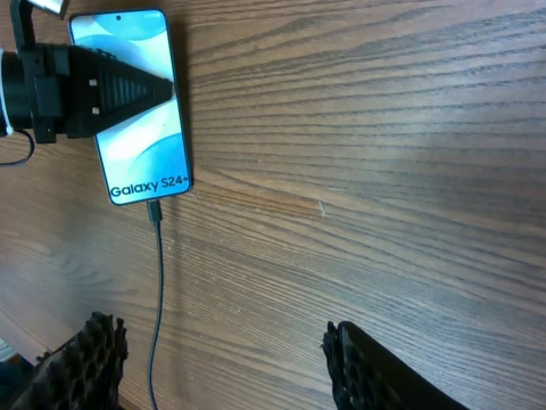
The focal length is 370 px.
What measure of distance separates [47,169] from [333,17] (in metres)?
0.41

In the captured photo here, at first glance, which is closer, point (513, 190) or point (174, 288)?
point (513, 190)

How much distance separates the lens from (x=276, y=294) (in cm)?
32.6

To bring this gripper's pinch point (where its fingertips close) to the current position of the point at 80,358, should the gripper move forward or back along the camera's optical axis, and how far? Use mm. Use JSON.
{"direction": "back", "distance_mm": 28}

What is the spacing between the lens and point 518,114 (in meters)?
0.22

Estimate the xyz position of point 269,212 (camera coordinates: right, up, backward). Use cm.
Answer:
(-0.4, -0.6, -31.3)

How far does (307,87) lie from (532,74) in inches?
5.12

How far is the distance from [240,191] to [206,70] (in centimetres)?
10.9

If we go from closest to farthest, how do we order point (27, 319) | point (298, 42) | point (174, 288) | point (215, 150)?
point (298, 42) → point (215, 150) → point (174, 288) → point (27, 319)

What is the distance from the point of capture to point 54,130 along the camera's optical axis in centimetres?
24.5

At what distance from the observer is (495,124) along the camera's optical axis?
225 millimetres

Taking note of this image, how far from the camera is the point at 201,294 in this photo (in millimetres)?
373

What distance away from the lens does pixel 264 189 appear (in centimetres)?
31.0

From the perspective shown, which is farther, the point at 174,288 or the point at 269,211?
the point at 174,288

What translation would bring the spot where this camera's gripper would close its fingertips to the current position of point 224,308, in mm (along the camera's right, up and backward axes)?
(-38, -67, -267)

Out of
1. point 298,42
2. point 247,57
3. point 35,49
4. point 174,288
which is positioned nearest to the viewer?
point 35,49

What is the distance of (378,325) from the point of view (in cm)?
28.7

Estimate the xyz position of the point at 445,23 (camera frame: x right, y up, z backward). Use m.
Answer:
(0.100, 0.106, -0.225)

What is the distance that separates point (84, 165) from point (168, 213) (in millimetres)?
144

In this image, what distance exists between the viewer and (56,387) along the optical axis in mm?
58

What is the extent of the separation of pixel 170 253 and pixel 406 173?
0.25 meters

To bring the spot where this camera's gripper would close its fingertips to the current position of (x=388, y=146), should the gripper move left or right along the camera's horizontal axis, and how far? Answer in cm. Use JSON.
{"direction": "right", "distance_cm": 8.7}

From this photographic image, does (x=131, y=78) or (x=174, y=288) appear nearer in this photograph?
(x=131, y=78)

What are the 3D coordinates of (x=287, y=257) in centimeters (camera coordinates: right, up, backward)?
(1.1, -4.4, -31.4)

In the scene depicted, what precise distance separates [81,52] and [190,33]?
0.10 meters

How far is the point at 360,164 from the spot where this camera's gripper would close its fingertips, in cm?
19.7

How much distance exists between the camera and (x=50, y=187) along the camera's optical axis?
474 millimetres
